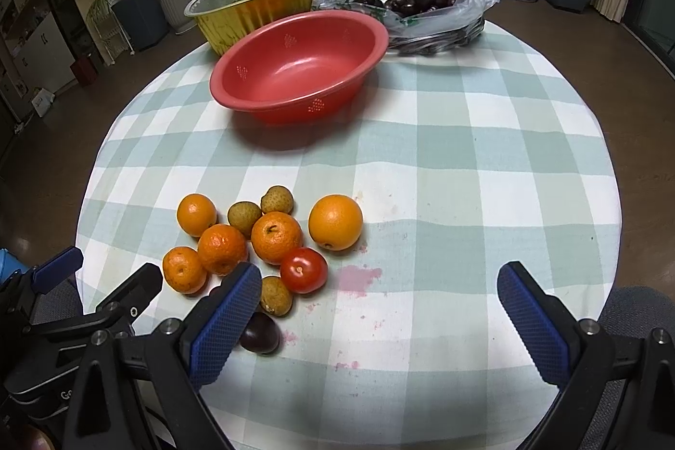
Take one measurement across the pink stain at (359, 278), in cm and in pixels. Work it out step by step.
Physical size ≈ 2.0 cm
Edges: (357, 296), (361, 267)
Apparent size = √((361 − 357)² + (296 − 267)²) = 29 px
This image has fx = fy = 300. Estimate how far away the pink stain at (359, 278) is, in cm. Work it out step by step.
Distance = focal length × physical size / apparent size = 300 × 2.0 / 29 = 20.7 cm
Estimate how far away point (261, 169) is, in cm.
25.9
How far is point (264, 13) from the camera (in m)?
0.327
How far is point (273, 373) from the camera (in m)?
0.158
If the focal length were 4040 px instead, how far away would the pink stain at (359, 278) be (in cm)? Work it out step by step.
Distance = focal length × physical size / apparent size = 4040 × 2.0 / 29 = 278.6 cm
